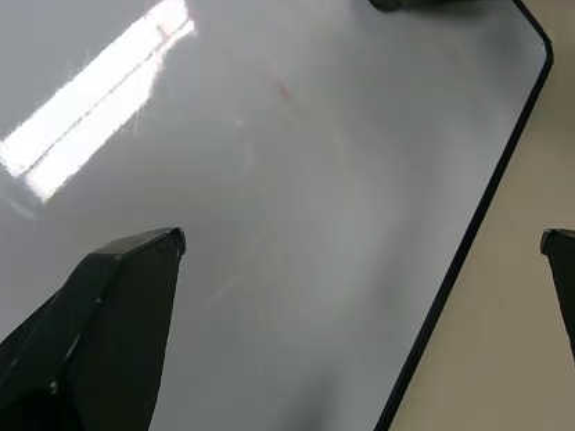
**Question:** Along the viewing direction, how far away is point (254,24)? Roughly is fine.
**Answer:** 7 inches

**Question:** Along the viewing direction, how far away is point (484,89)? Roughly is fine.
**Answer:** 9 inches

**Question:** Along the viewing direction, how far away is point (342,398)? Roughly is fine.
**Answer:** 6 inches

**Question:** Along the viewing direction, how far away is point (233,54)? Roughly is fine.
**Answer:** 7 inches

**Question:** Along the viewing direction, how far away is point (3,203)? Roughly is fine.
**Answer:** 5 inches

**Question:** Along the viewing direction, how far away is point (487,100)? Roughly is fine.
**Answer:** 9 inches

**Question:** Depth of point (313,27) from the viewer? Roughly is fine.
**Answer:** 7 inches

